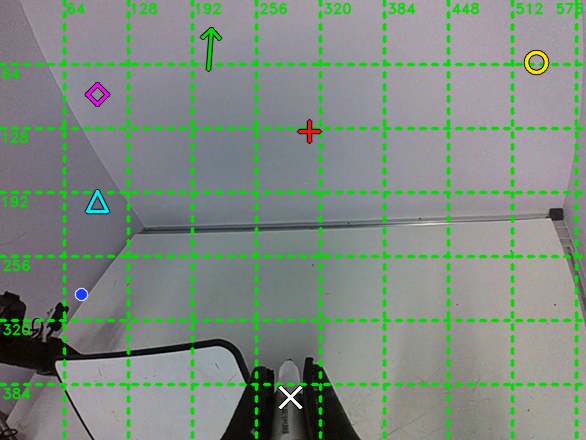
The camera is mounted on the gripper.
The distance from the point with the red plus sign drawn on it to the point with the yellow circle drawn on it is 41.8 cm.
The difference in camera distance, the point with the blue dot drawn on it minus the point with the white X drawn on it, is 68.3 cm.
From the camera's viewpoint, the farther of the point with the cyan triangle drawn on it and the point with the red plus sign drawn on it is the point with the cyan triangle drawn on it.
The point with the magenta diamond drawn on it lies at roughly 67.4 cm from the camera.
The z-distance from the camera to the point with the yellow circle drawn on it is 33.5 cm.
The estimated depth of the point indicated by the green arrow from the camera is 48.8 cm.
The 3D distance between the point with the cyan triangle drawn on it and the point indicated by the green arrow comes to 62.5 cm.
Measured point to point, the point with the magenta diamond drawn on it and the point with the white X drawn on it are 85.7 cm apart.
